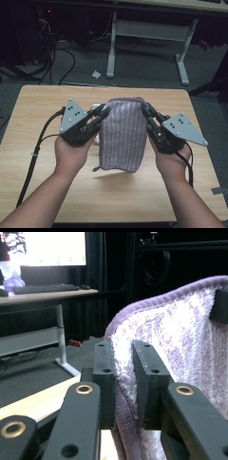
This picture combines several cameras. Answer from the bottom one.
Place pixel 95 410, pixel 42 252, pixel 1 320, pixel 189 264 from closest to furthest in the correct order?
pixel 95 410, pixel 189 264, pixel 42 252, pixel 1 320

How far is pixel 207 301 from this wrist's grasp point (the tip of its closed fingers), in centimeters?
8.1

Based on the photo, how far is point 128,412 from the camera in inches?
3.47

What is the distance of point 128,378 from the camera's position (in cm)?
9.4

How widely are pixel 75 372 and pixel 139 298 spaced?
2.679 ft

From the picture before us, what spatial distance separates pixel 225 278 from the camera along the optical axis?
0.495ft

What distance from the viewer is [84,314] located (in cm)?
246.8

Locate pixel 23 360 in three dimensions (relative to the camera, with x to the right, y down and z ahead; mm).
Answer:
(-911, 148, 2015)

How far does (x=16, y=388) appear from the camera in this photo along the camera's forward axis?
158.5 centimetres

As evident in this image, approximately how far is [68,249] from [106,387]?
1.734 m

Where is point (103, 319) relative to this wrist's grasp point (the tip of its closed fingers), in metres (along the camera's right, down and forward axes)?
(-0.150, -0.362, 2.591)

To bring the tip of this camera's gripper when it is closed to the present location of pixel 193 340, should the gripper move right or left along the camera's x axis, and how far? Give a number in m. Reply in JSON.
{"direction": "right", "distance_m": 0.048}

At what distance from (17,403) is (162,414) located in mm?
499

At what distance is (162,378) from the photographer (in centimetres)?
7.5

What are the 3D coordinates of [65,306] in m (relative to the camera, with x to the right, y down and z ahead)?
(-0.542, -0.435, 2.253)

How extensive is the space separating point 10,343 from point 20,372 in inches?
12.80

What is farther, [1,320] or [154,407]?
[1,320]

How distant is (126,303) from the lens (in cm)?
154.1

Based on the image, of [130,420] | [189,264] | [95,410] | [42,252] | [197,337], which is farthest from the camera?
[42,252]

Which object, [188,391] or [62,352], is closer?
[188,391]

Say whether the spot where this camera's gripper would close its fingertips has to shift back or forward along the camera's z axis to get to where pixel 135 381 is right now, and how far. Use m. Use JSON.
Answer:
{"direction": "back", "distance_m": 0.021}

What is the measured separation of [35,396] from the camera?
1.692 ft

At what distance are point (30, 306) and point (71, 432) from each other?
3.754ft

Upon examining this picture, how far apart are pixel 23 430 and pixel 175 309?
0.366ft

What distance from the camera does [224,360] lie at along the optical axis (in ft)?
0.513

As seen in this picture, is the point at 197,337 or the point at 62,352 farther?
the point at 62,352

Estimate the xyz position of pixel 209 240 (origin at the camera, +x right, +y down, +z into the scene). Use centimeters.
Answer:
(48.5, -53.5, 107.5)
